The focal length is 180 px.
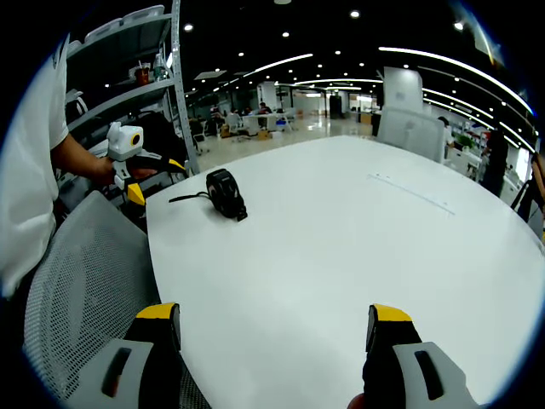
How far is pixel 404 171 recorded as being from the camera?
18.95 inches

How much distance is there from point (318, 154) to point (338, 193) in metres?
0.338

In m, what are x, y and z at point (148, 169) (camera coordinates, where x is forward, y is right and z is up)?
(0.324, -0.286, 0.103)

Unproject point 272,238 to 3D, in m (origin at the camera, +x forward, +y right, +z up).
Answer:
(0.295, -0.006, -0.038)

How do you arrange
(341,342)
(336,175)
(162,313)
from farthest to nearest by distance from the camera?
1. (336,175)
2. (341,342)
3. (162,313)

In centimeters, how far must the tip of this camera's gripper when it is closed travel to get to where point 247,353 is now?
8.4

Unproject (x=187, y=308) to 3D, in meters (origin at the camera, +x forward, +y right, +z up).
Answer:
(0.189, -0.113, -0.121)

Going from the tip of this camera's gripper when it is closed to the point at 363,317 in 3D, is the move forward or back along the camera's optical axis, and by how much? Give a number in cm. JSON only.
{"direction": "forward", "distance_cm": 3.0}

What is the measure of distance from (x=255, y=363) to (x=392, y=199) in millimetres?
400

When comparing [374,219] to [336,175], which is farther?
[336,175]

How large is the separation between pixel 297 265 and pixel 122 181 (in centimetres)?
33.1

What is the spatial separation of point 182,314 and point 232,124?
560.3 centimetres

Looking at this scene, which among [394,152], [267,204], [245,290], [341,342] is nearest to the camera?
[341,342]

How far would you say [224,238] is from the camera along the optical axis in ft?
1.013

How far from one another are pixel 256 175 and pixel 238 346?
0.469 m

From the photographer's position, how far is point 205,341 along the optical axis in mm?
151

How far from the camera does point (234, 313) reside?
0.184 metres

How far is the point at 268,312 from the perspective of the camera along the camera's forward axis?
182mm

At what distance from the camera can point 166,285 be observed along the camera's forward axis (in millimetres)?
223

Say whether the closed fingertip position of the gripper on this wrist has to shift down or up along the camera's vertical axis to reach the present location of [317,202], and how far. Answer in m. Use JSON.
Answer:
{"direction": "up", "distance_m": 0.088}

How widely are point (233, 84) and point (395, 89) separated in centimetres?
504.2

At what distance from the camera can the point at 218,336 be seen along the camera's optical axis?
6.18 inches

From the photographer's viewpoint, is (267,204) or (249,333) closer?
(249,333)

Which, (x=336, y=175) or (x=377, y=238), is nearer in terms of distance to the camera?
(x=377, y=238)

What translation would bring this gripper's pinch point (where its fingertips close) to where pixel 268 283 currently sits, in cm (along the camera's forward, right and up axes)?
(9.4, -1.3, -2.6)

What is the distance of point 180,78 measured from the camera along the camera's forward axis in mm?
723

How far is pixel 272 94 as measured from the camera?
508.5 centimetres
